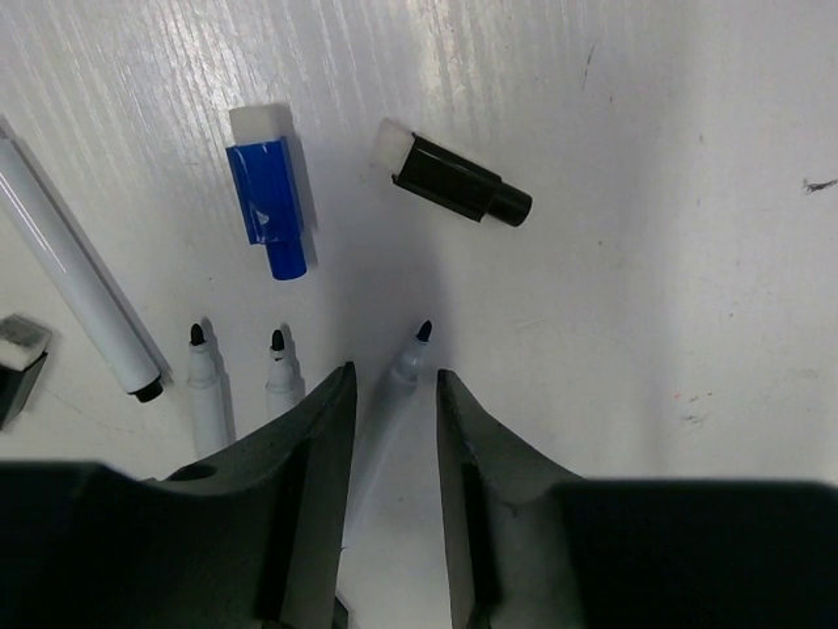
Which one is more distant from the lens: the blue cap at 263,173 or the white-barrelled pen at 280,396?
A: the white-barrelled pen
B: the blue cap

A

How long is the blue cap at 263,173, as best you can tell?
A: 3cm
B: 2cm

A

